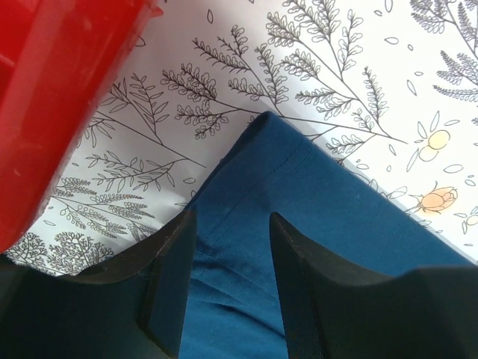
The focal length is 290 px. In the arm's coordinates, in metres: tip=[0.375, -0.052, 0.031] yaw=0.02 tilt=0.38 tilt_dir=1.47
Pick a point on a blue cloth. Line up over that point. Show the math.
Blue cloth: pixel (272, 171)
Going straight down, the gripper lands at: (229, 206)
Offset right in the picture ≈ 0.021 m
Offset up in the picture ≈ 0.021 m
Picture right, in the arm's axes = (cos(yaw), sin(yaw)) = (cos(0.02), sin(0.02)) = (1.000, 0.020)
Picture up, in the arm's axes = (-sin(yaw), cos(yaw)) = (-0.020, 1.000)
Move = offset right × picture right + offset up × picture up = 0.021 × (1.000, 0.020) + 0.021 × (-0.020, 1.000) = (0.021, 0.021) m
Goal = tip + move = (0.375, -0.052) + (0.021, 0.021) = (0.396, -0.031) m
Length of the move = √(0.021² + 0.021²) = 0.030 m
Lined up to begin with (within 0.02 m)? 0.030 ≥ 0.02, so no
